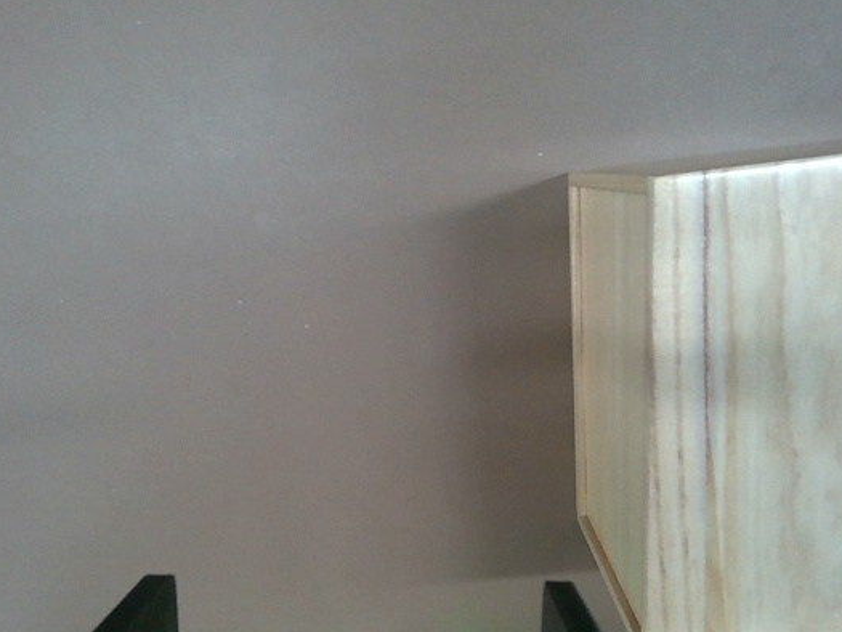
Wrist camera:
the wooden box at column 741, row 291 lateral offset from jaws = right: 20.7 centimeters
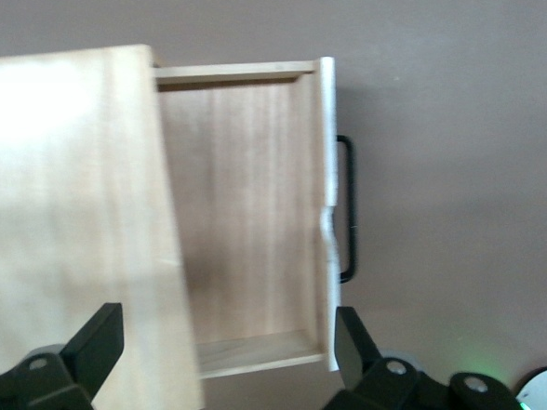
the thin black handle at column 347, row 274 lateral offset from jaws = right: 15.6 centimeters
